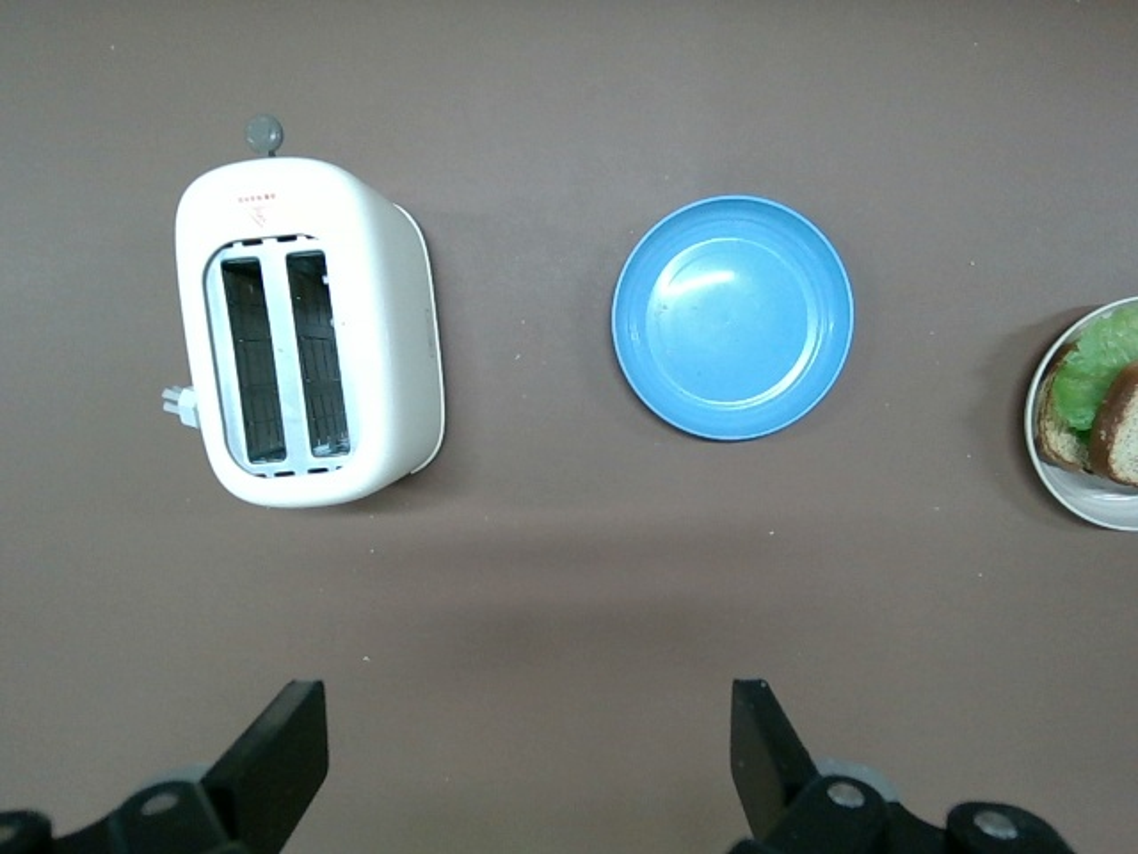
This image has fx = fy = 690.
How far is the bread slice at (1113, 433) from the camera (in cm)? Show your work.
Actual span ~ 7.7 cm
Edges: (1113, 381), (1113, 479)
Span in pixels = 479 - 381 = 98 px
Depth = focal length * actual span / span in pixels = 690 * 7.7 / 98 = 54.2 cm
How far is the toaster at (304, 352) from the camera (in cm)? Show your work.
Actual span ~ 21.6 cm
Edges: (304, 159), (304, 506)
Span in pixels = 506 - 159 = 347 px
Depth = focal length * actual span / span in pixels = 690 * 21.6 / 347 = 43.0 cm
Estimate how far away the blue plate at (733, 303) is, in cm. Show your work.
Actual span ~ 19.9 cm
Edges: (732, 196), (732, 440)
Span in pixels = 440 - 196 = 244 px
Depth = focal length * actual span / span in pixels = 690 * 19.9 / 244 = 56.3 cm
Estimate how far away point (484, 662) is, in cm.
62.1
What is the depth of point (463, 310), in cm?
58.8
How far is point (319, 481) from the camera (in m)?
0.44
